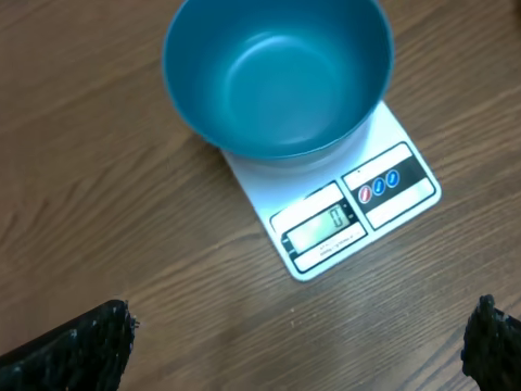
lateral correction for the bowl at column 278, row 76	left
in-hand camera vertical offset from the gripper's centerline to the bowl at column 278, row 76	29 millimeters up
